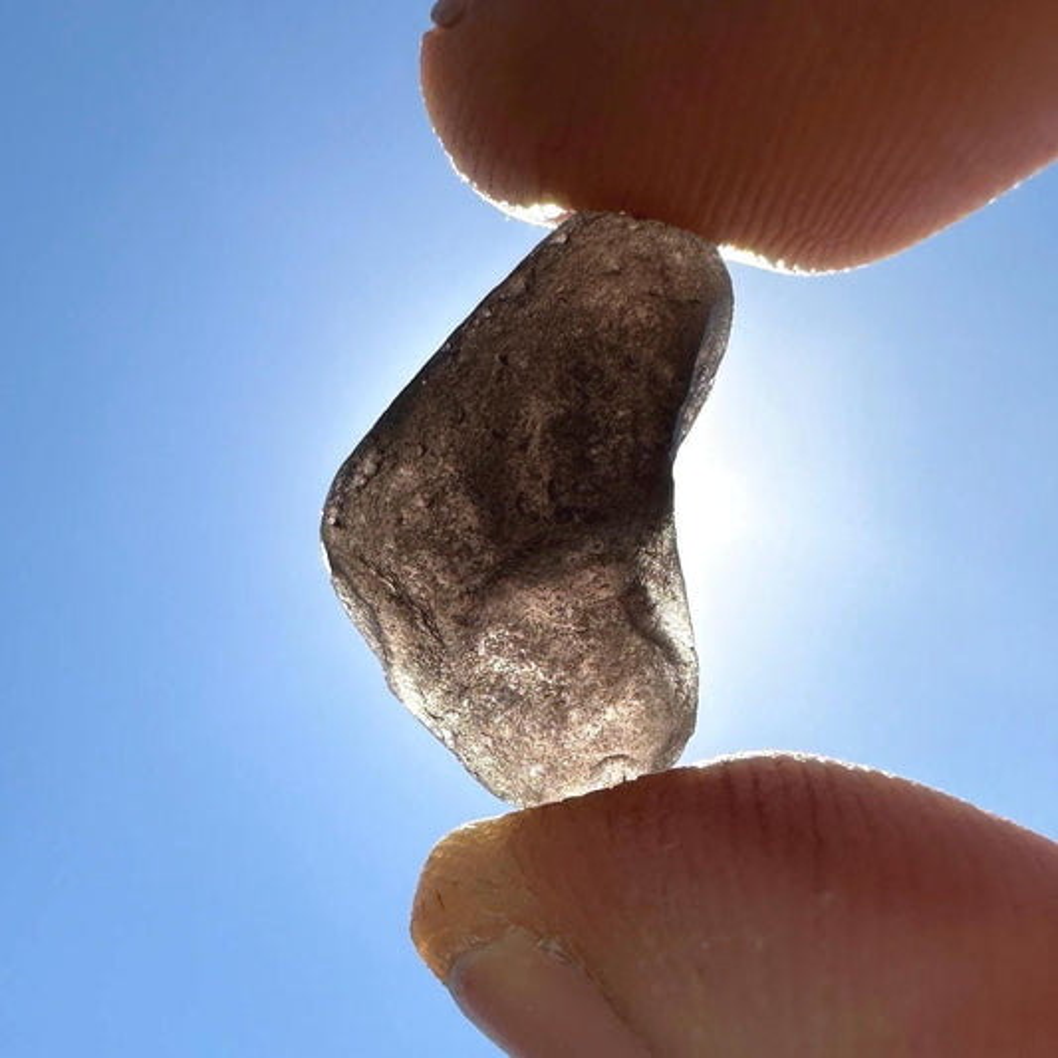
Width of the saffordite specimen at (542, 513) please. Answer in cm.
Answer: 1.5cm
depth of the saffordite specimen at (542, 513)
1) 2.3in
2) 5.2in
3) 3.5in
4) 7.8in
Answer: 3) 3.5in
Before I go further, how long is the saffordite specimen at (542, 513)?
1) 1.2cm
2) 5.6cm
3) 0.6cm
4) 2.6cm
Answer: 4) 2.6cm
